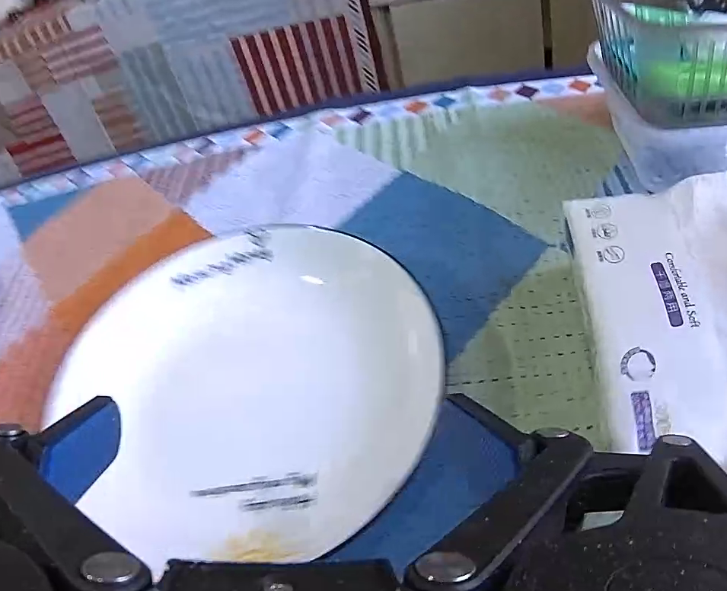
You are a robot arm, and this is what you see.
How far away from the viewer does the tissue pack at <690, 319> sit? 0.198 meters
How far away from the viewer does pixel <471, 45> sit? 1.106 meters
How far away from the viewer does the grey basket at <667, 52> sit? 0.251 meters
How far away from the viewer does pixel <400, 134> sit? 0.414 meters
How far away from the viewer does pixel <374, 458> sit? 0.233 meters
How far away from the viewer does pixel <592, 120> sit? 0.381 meters
